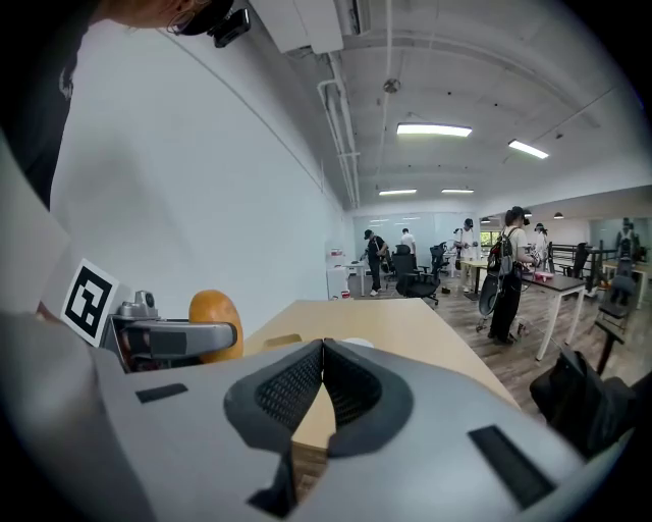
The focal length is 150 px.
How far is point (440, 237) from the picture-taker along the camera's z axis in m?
4.503

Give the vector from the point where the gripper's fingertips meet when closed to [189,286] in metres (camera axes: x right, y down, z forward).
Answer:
(-0.469, 0.034, 0.327)

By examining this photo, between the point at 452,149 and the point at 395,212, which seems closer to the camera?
the point at 452,149

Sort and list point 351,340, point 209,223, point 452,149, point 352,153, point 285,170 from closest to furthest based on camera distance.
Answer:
point 209,223 → point 351,340 → point 285,170 → point 352,153 → point 452,149

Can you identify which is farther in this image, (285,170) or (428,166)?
(428,166)

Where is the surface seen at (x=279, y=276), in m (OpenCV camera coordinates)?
(-0.326, 0.103, 1.059)

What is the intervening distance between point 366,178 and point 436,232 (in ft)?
9.908

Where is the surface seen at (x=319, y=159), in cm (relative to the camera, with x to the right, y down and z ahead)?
(-10.7, -171.3, 228.5)

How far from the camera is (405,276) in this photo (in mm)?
2122

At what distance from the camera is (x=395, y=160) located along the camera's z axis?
3.649m

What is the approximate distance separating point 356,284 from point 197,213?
4196 millimetres

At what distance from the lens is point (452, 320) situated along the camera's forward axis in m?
1.792

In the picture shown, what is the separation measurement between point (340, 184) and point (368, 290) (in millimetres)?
3075

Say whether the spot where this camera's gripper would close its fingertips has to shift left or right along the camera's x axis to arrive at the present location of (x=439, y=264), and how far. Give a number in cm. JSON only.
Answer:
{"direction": "right", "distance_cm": 209.6}

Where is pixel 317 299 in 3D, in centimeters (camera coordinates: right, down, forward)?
(-10.3, 45.2, 184.5)

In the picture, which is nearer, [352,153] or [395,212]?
[352,153]

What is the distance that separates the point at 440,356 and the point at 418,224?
5233mm

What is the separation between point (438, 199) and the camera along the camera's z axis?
4367mm

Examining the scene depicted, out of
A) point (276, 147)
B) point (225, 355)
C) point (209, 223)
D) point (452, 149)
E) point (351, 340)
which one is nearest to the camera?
point (225, 355)

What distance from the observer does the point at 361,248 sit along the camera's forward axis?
5.128m

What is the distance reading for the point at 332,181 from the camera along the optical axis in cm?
327.4

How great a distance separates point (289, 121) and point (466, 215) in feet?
19.756

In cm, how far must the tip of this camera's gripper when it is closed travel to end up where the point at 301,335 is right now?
68.8

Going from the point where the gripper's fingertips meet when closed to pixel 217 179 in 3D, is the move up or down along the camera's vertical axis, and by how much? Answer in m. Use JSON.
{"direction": "up", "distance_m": 0.415}

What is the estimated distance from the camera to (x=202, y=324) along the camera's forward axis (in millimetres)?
103

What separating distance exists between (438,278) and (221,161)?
10.384 ft

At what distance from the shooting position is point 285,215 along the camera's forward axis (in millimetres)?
1183
